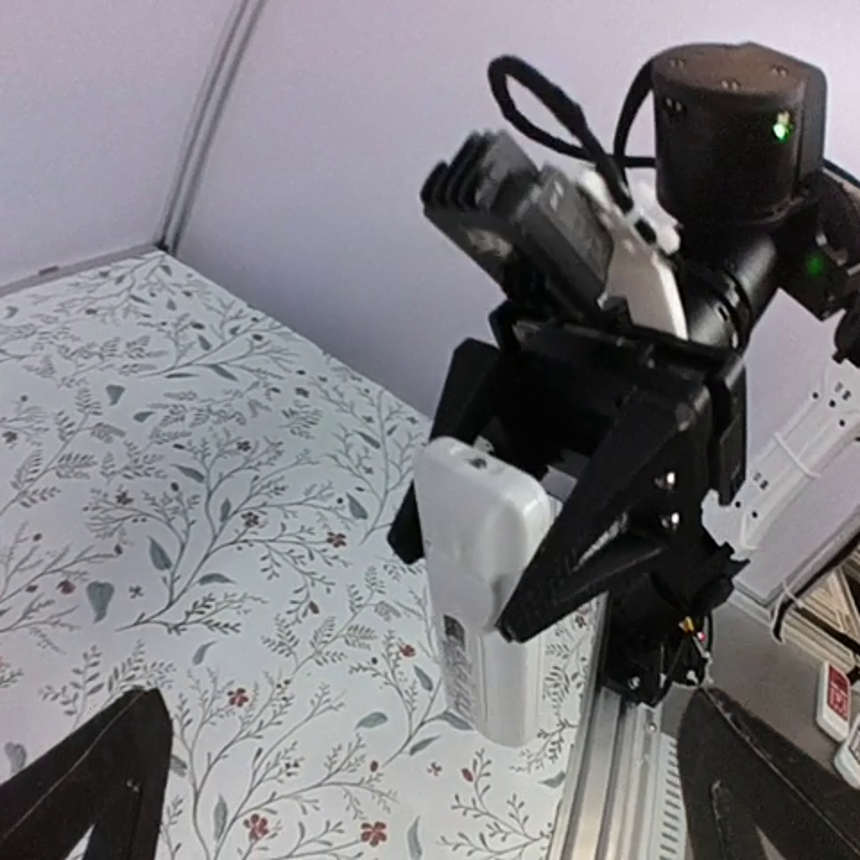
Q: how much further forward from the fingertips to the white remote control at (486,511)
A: Roughly 3.0 inches
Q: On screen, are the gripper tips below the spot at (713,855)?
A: No
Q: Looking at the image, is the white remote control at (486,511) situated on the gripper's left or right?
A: Right
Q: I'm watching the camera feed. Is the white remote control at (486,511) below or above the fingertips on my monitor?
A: Above
